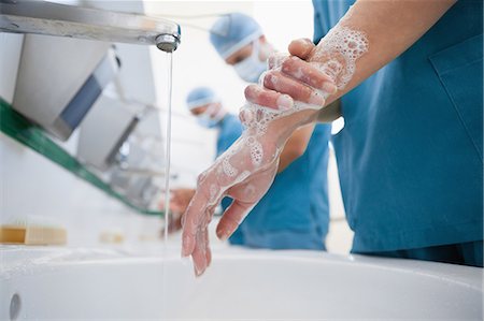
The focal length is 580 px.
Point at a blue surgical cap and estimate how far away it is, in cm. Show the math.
Location: (233, 33)
Endpoints: (212, 43), (256, 22)
Size in the image = √((256 - 212)² + (43 - 22)²) = 49 px
Real size ≈ 18.7 cm
Depth = focal length × real size / size in the image = 580 × 18.7 / 49 = 221.3 cm
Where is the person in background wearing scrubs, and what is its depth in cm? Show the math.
Location: (298, 157)
Endpoints: (240, 13), (304, 247)
Size in the image = √((304 - 240)² + (247 - 13)²) = 243 px
Real size ≈ 90.3 cm
Depth = focal length × real size / size in the image = 580 × 90.3 / 243 = 215.5 cm
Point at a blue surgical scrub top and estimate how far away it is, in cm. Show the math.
Location: (287, 198)
Endpoints: (235, 116), (289, 248)
Size in the image = √((289 - 235)² + (248 - 116)²) = 143 px
Real size ≈ 53.2 cm
Depth = focal length × real size / size in the image = 580 × 53.2 / 143 = 215.8 cm
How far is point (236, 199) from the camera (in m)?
1.282
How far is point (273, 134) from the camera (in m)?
1.199
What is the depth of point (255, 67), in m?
2.110
